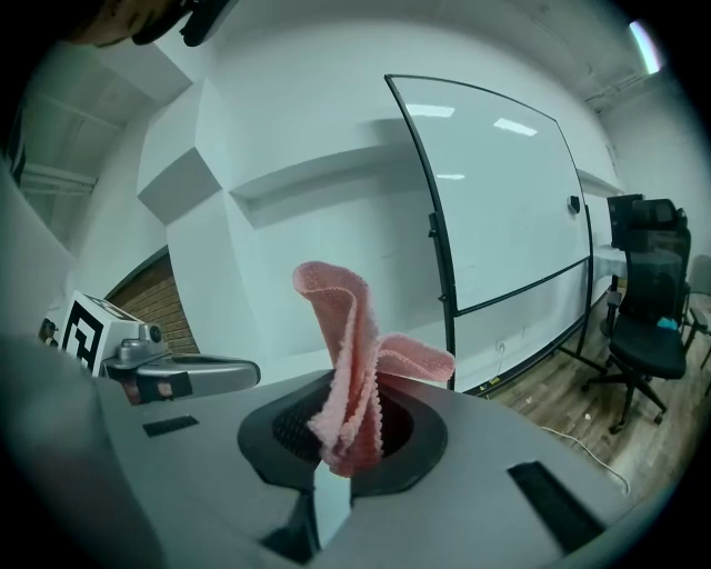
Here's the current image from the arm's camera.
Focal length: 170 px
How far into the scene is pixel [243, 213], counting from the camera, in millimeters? 635
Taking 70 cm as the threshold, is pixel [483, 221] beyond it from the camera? no
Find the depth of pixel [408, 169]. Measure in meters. 0.683
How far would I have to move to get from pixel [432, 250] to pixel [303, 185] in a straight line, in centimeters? 67.5
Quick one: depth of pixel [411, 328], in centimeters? 80.0
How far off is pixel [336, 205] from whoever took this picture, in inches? 27.6
